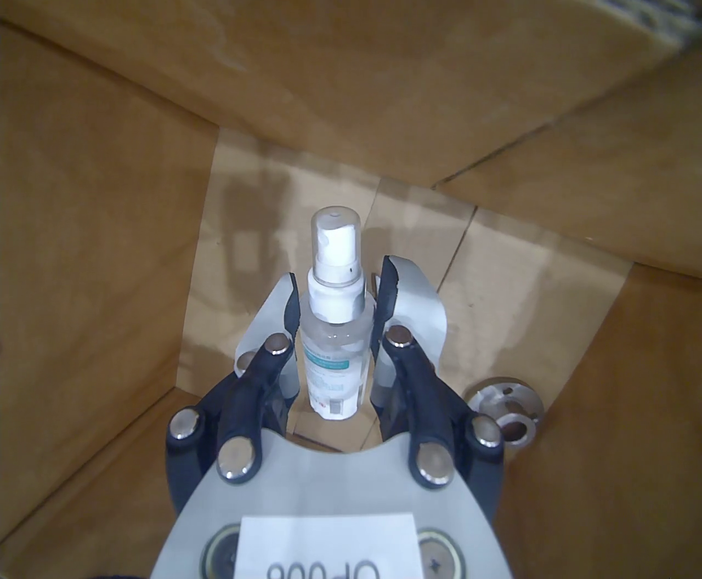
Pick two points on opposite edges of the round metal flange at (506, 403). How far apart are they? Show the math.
Real size ~ 5.2 cm
Endpoints: (484, 380), (535, 433)
Size in pixels = sqrt((535 - 484)**2 + (433 - 380)**2) = 74 px
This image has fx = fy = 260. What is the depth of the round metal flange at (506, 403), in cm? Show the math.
Distance from the camera = focal length * real size / size in pixels = 260 * 5.2 / 74 = 18.3 cm
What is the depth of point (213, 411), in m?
0.073
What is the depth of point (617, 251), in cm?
14.9
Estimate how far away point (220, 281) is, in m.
0.198
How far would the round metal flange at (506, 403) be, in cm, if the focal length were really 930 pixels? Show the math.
Distance from the camera = focal length * real size / size in pixels = 930 * 5.2 / 74 = 65.4 cm
